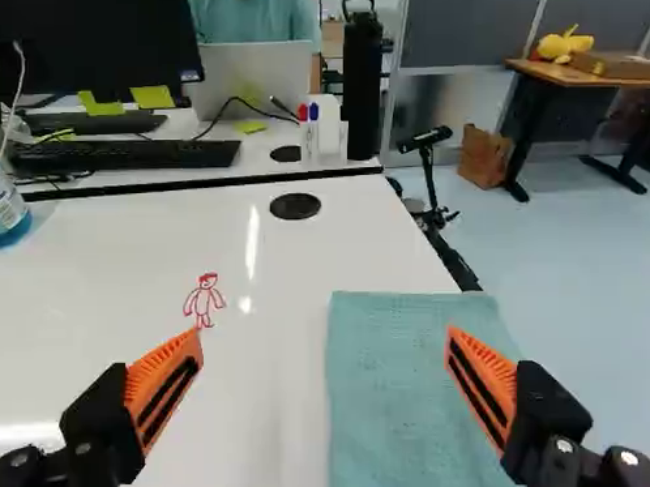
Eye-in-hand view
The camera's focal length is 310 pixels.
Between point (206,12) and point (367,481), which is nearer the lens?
Point (367,481)
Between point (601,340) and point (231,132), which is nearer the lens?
Point (231,132)
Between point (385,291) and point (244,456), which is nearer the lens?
Point (244,456)
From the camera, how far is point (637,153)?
230.4 centimetres
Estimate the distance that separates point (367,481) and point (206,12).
112.3 centimetres
